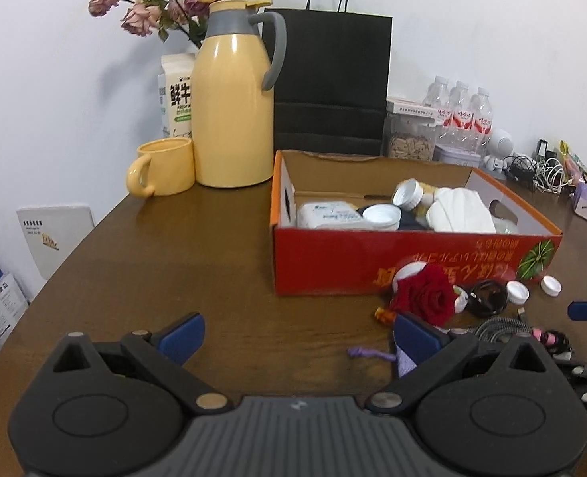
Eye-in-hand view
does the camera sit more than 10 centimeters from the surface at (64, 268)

Yes.

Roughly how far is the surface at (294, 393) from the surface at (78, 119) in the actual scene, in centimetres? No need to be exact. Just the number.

90

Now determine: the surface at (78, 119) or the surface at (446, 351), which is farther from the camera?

surface at (78, 119)

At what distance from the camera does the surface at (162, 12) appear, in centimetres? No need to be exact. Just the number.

42

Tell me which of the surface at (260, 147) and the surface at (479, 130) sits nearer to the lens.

surface at (260, 147)

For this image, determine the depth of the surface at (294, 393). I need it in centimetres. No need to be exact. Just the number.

18

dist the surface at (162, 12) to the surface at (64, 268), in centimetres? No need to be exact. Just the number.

50

